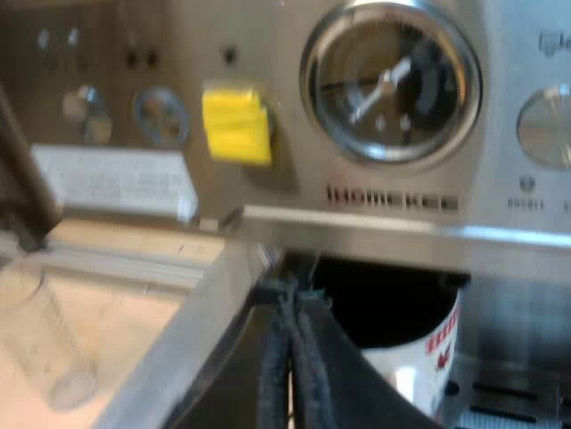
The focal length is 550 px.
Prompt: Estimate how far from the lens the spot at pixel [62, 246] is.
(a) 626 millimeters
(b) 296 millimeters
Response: (a) 626 millimeters

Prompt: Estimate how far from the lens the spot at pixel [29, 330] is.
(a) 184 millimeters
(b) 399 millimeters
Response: (b) 399 millimeters

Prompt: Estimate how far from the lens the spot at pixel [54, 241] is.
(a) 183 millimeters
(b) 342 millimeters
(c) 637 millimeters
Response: (c) 637 millimeters

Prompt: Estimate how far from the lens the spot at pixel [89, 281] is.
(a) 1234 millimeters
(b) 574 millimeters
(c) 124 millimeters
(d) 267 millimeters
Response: (b) 574 millimeters

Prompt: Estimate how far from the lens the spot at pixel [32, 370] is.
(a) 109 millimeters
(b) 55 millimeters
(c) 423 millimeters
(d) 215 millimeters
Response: (c) 423 millimeters

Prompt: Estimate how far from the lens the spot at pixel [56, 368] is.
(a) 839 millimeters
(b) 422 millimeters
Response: (b) 422 millimeters

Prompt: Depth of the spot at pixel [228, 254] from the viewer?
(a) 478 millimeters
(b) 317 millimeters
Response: (a) 478 millimeters

